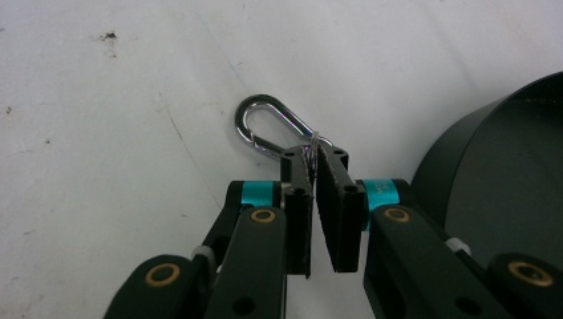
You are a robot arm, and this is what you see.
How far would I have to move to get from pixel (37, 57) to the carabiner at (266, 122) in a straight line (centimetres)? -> About 10.0 cm apart.
